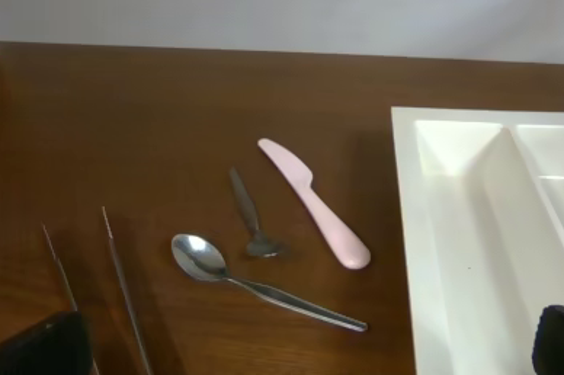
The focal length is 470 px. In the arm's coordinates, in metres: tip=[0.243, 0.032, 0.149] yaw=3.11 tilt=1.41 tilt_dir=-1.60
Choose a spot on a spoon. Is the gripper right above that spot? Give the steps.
Spoon: pixel (199, 259)
Spot straight below the gripper: below the image
Error right in the image ≈ -0.080 m
Error up in the image ≈ 0.171 m
Image right, in the arm's axes = (cos(yaw), sin(yaw)) = (cos(3.11), sin(3.11)) = (-1.000, 0.032)
Image up, in the arm's axes = (-sin(yaw), cos(yaw)) = (-0.032, -1.000)
Move = error right · image right + error up · image up = -0.080 · (-1.000, 0.032) + 0.171 · (-0.032, -1.000) = (0.075, -0.174) m
New position = tip + move = (0.243, 0.032) + (0.075, -0.174) = (0.318, -0.142) m
Distance to move = √(0.075² + (-0.174)²) = 0.189 m
Lined up (within 0.02 m)? 0.189 ≥ 0.02, so no
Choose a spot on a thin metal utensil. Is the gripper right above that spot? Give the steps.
Thin metal utensil: pixel (57, 260)
Spot straight below the gripper: below the image
Error right in the image ≈ -0.181 m
Error up in the image ≈ 0.170 m
Image right, in the arm's axes = (cos(yaw), sin(yaw)) = (cos(3.11), sin(3.11)) = (-1.000, 0.032)
Image up, in the arm's axes = (-sin(yaw), cos(yaw)) = (-0.032, -1.000)
Move = error right · image right + error up · image up = -0.181 · (-1.000, 0.032) + 0.170 · (-0.032, -1.000) = (0.176, -0.176) m
New position = tip + move = (0.243, 0.032) + (0.176, -0.176) = (0.419, -0.144) m
Distance to move = √(0.176² + (-0.176)²) = 0.249 m
Lined up (within 0.02 m)? 0.249 ≥ 0.02, so no
